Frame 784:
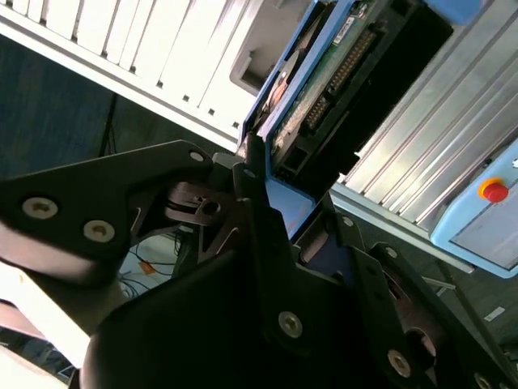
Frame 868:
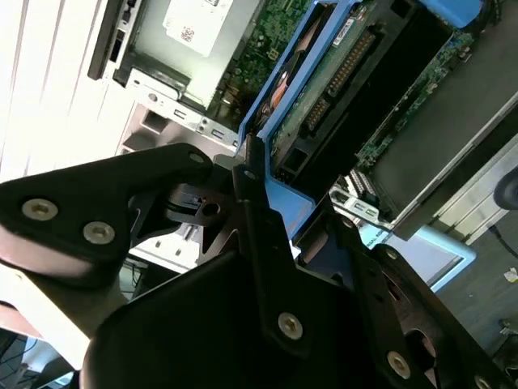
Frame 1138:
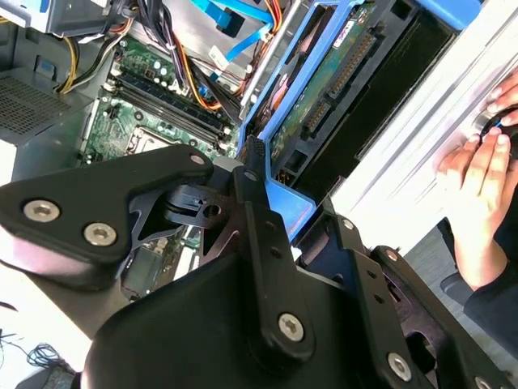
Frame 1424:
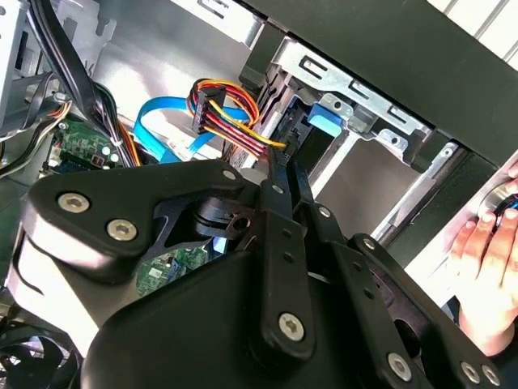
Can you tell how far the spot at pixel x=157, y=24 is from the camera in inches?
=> 10.8
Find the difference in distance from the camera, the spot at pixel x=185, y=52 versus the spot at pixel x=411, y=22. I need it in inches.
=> 6.3
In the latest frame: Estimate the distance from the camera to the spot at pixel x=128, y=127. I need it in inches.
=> 12.1
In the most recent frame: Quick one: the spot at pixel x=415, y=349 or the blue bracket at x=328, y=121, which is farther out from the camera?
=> blue bracket at x=328, y=121
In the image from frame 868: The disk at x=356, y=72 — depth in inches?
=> 4.9
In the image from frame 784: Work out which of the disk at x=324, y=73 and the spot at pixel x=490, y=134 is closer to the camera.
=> disk at x=324, y=73
